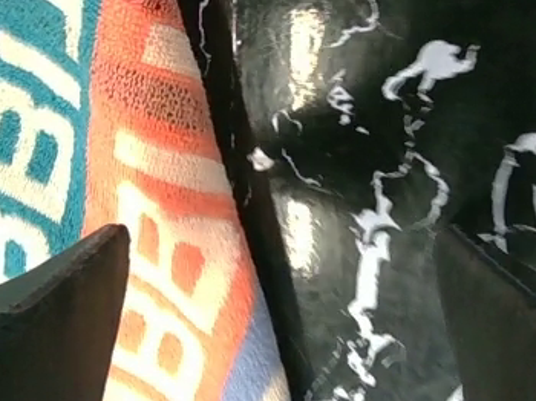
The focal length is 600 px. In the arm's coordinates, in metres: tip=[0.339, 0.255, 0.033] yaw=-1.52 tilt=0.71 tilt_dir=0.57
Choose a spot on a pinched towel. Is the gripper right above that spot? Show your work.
Pinched towel: pixel (14, 103)
Where the gripper would land: (311, 213)
Offset right in the image ≈ -0.093 m
Offset up in the image ≈ 0.028 m
Image right, in the arm's axes = (cos(yaw), sin(yaw)) = (cos(-1.52), sin(-1.52)) = (0.051, -0.999)
Image up, in the arm's axes = (-sin(yaw), cos(yaw)) = (0.999, 0.051)
Move = offset right · image right + offset up · image up = -0.093 · (0.051, -0.999) + 0.028 · (0.999, 0.051) = (0.023, 0.094) m
Goal = tip + move = (0.339, 0.255) + (0.023, 0.094) = (0.362, 0.349) m
Length of the move = √(0.023² + 0.094²) = 0.097 m
Lined up (within 0.02 m)? 0.097 ≥ 0.02, so no
